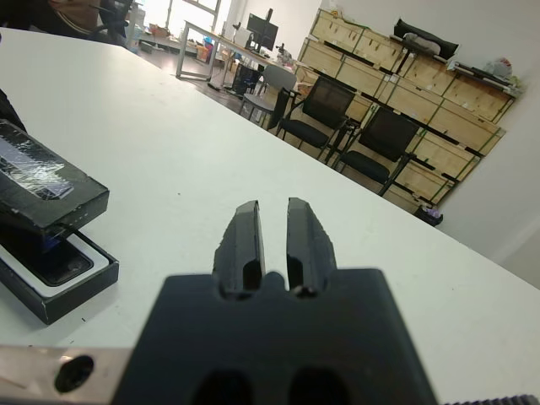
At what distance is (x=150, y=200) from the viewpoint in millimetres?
274

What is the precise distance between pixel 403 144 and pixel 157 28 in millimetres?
3843

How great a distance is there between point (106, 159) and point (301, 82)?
10.307ft

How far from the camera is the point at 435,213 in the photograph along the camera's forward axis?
8.464ft

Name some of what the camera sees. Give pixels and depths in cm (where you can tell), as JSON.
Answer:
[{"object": "lid", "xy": [42, 181]}, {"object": "box", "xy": [63, 296], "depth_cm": 14.6}]

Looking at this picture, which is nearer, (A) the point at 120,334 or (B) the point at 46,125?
(A) the point at 120,334

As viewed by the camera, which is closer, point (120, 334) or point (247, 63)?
point (120, 334)

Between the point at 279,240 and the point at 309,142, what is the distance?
233.4cm

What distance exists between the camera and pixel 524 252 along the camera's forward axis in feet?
7.523

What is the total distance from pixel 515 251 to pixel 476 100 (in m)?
1.531

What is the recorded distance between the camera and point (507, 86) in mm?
2351

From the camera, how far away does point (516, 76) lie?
2422mm

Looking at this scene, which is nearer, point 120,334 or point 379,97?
point 120,334

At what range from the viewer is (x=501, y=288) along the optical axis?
1.518ft

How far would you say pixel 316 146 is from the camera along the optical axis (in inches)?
98.25

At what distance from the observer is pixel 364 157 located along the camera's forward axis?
263.6 centimetres

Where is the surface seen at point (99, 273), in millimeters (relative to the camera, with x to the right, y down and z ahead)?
(-119, 38, 165)

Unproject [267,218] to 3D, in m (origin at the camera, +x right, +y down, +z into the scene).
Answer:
(-0.015, 0.003, 0.337)
